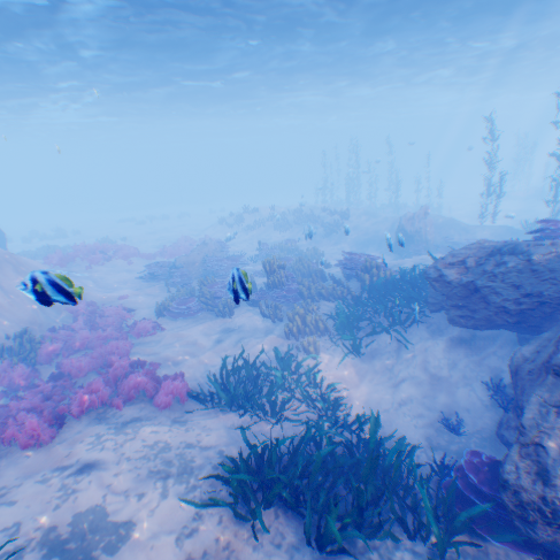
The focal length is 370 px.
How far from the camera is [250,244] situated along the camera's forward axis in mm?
29026

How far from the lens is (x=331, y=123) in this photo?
74.7 meters

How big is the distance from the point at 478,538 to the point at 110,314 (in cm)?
1425

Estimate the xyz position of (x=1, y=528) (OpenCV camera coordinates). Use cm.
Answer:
(-435, 388, 532)

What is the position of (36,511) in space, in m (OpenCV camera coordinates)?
(-4.07, 3.86, 5.73)

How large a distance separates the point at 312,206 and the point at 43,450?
27.9 meters

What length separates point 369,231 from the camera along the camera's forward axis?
26.3m

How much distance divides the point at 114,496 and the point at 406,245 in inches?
787

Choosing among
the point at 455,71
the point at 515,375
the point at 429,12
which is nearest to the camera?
the point at 515,375

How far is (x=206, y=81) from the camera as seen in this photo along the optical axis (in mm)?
30876

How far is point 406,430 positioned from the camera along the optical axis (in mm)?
8706

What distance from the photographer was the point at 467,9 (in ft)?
67.6

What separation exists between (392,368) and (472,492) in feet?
13.9

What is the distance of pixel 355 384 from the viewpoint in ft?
33.4

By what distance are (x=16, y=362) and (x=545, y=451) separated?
13.5 m

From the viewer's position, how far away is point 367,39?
946 inches

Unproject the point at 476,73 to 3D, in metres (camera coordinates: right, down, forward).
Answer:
(18.69, -19.73, 37.44)

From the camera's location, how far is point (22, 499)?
5.90 meters

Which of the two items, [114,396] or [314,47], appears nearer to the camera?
[114,396]

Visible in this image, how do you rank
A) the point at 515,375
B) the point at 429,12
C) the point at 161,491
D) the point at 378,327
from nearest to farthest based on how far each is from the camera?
the point at 161,491 < the point at 515,375 < the point at 378,327 < the point at 429,12

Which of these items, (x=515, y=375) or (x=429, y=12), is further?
(x=429, y=12)

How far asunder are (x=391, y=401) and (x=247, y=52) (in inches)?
929

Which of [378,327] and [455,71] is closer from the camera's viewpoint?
[378,327]
